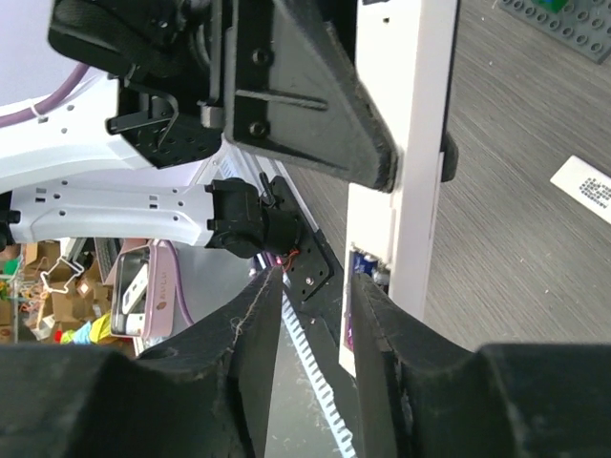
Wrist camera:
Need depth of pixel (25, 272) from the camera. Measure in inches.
Roughly 139.5 in.

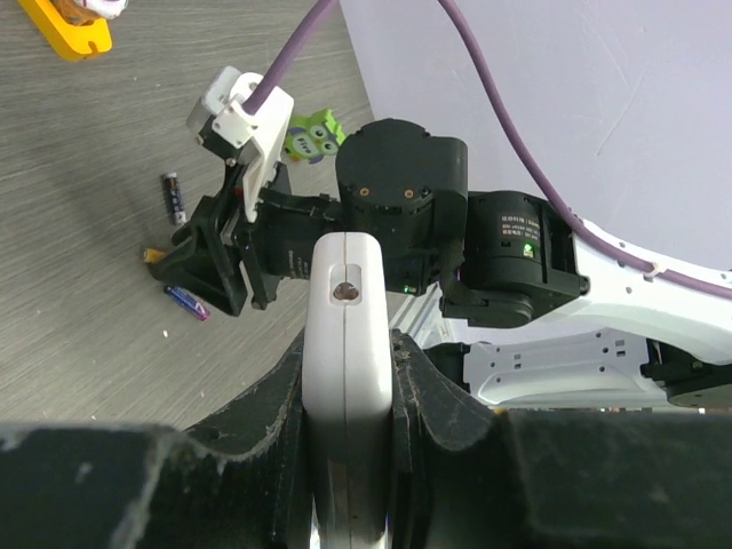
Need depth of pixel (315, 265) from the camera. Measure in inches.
Roughly 4.5 in.

